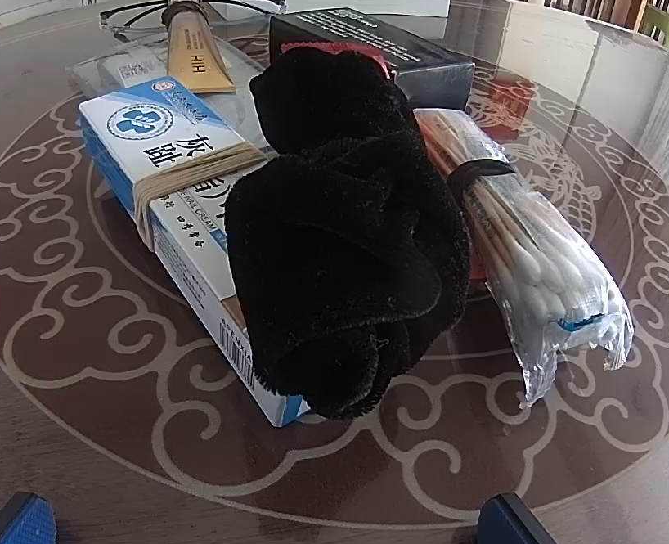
Guess how far the surface at [631, 202] is from the lens. I need it in cm. Roughly is fine. Leave out the unit.
23
Guess how far the surface at [377, 337] is from the lens. I need it in cm. Roughly is fine. Leave out the unit.
8
Guess how far the surface at [385, 156] is from the lens. I need it in cm. Roughly is fine. Leave out the unit.
9
Guess how far the surface at [410, 254] is from the lens. I need it in cm. Roughly is fine. Leave out the unit.
9
